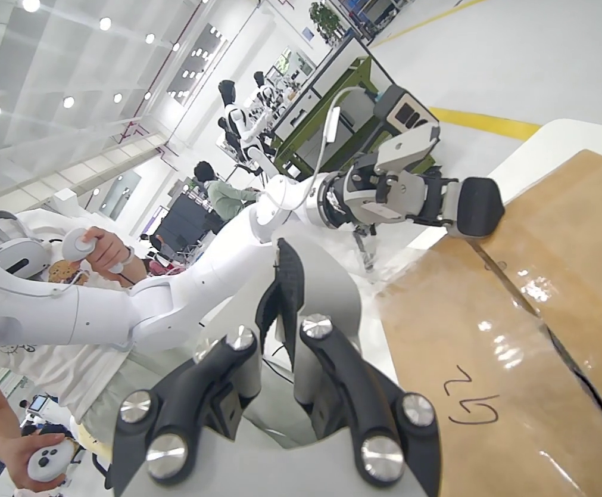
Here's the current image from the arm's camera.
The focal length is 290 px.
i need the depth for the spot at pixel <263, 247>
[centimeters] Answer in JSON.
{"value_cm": 39.7}
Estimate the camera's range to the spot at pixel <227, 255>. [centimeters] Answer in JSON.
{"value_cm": 43.0}
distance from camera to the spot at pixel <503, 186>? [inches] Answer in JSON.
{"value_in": 18.7}
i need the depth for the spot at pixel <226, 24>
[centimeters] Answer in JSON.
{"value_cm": 566.6}
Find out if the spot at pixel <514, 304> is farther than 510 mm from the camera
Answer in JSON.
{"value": false}
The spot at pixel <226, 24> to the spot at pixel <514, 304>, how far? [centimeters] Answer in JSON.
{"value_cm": 732.3}
